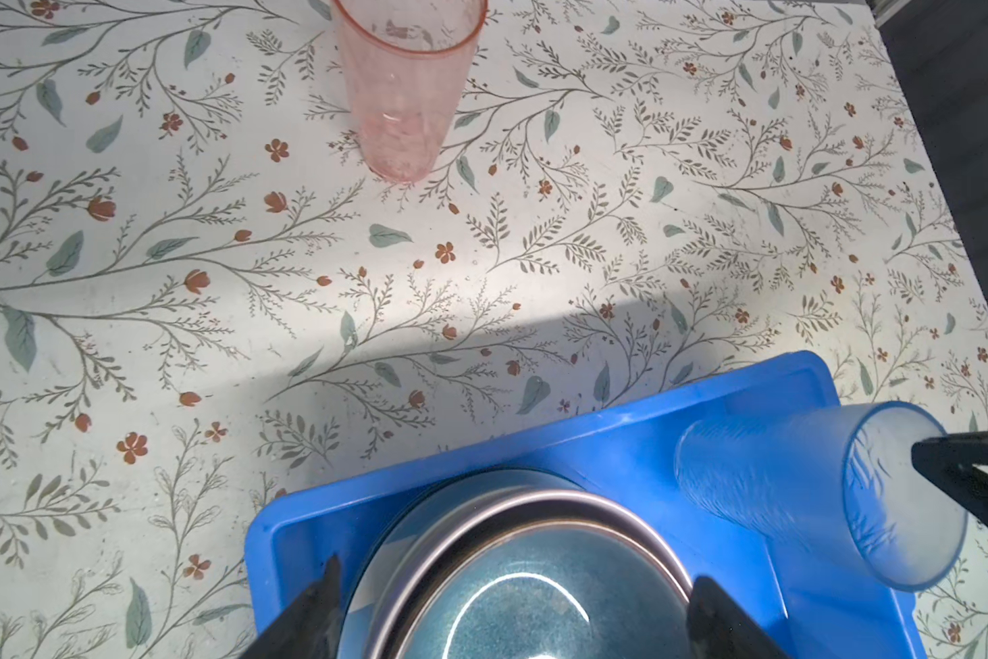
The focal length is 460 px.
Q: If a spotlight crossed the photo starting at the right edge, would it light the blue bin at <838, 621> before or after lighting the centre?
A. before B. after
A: A
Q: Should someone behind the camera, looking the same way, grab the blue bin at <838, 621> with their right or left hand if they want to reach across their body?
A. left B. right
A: A
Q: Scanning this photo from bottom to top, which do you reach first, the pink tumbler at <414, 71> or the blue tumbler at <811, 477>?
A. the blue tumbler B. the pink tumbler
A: A
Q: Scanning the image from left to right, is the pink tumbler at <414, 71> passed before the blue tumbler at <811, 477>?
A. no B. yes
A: B
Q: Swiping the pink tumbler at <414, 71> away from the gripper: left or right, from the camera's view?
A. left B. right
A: A
